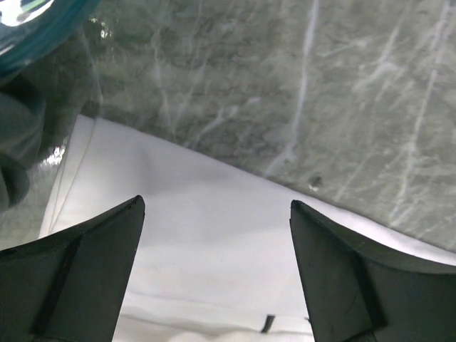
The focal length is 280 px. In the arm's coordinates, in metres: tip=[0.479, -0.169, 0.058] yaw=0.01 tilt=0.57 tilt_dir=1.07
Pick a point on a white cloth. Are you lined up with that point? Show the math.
White cloth: pixel (216, 268)
Going straight down, the gripper lands at: (199, 176)
Offset right in the image ≈ 0.012 m
Offset up in the image ≈ -0.084 m
Image right, in the arm's axes = (cos(yaw), sin(yaw)) = (cos(0.01), sin(0.01)) = (1.000, 0.010)
Image up, in the arm's axes = (-sin(yaw), cos(yaw)) = (-0.010, 1.000)
Move = offset right × image right + offset up × image up = 0.012 × (1.000, 0.010) + (-0.084) × (-0.010, 1.000) = (0.013, -0.084) m
Target = tip + move = (0.479, -0.169) + (0.013, -0.084) = (0.492, -0.253) m
Distance to move = √(0.013² + (-0.084)²) = 0.085 m
Lined up (within 0.02 m)? 0.085 ≥ 0.02, so no
